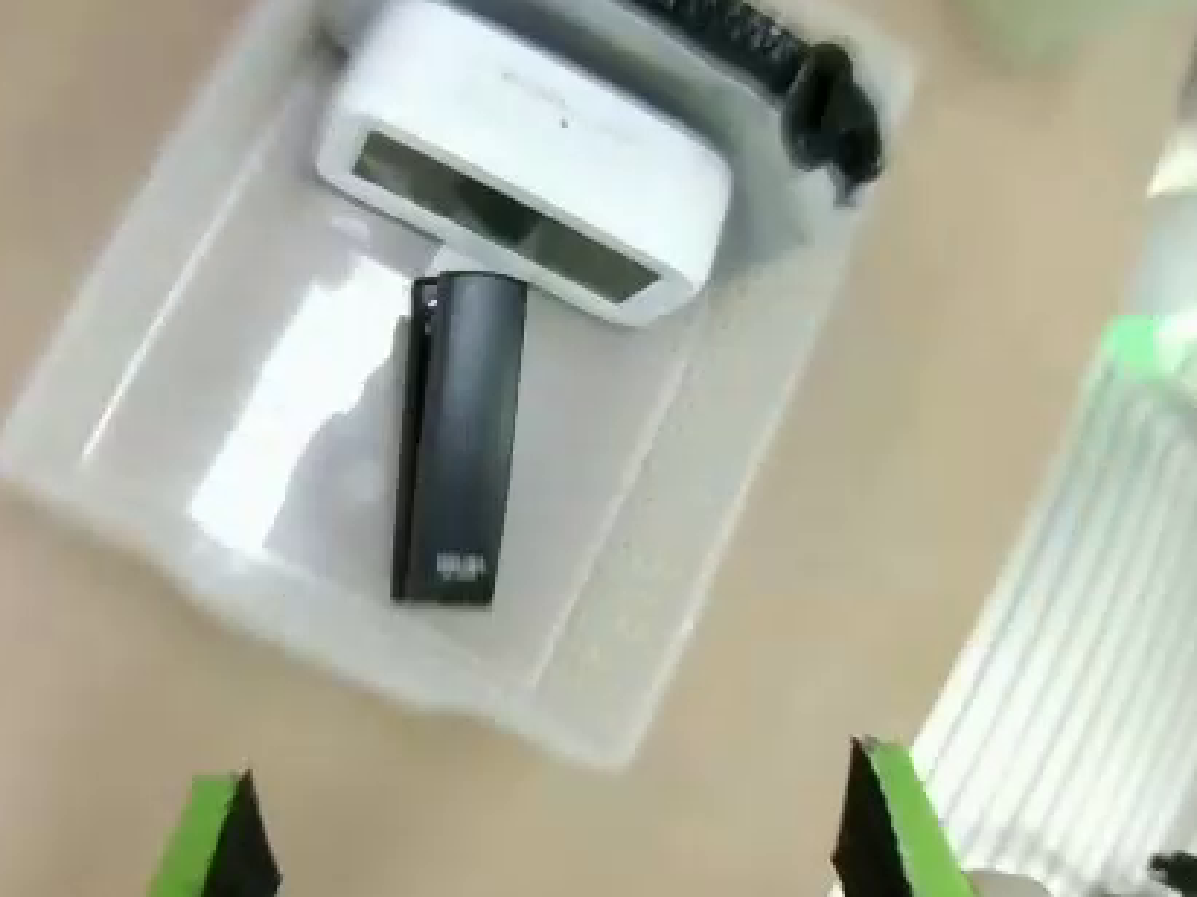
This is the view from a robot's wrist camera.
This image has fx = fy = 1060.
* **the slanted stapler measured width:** 3.9 cm.
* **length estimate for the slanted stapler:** 11.3 cm.
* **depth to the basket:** 37.1 cm.
